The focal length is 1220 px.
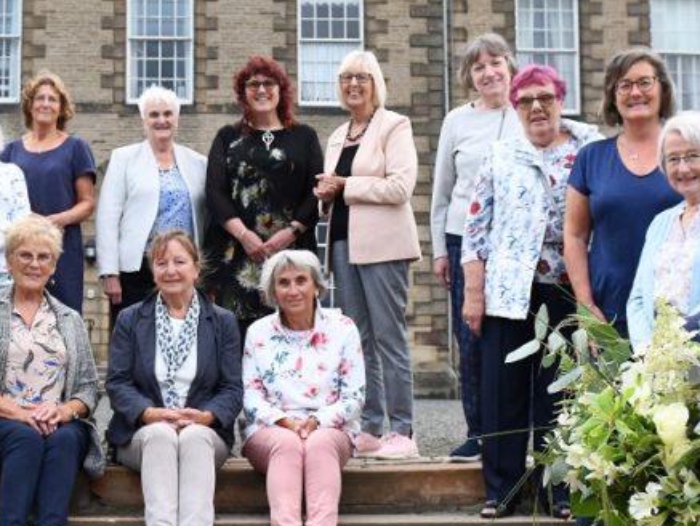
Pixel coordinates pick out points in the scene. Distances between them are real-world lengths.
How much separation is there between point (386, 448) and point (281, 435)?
4.01 feet

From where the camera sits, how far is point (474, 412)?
254 inches

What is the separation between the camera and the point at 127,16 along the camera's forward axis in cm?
2142

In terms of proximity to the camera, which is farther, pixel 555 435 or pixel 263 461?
pixel 263 461

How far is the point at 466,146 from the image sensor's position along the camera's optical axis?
6817 mm

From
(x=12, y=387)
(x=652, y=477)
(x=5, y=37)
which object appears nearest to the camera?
(x=652, y=477)

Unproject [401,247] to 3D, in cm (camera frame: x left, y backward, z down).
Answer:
(-28, -690, -8)

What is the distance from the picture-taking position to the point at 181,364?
5913 millimetres

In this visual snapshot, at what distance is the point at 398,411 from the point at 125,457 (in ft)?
6.03

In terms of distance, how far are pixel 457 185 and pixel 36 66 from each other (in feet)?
51.8

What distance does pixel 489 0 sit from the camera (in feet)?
74.1

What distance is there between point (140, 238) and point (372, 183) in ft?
4.55

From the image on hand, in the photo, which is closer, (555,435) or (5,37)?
(555,435)

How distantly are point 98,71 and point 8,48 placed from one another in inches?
65.2

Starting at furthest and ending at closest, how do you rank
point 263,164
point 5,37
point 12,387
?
point 5,37, point 263,164, point 12,387

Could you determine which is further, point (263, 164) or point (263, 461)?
point (263, 164)

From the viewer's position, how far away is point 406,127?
691 centimetres

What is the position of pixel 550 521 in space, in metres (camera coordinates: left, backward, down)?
(-0.88, -5.54, 1.15)

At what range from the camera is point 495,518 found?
4.99 m

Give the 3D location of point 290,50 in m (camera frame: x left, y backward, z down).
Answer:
(1.08, -21.78, -3.76)

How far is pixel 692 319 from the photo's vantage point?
8.57ft

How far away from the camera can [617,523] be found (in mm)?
2110

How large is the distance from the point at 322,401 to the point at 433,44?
1684 centimetres
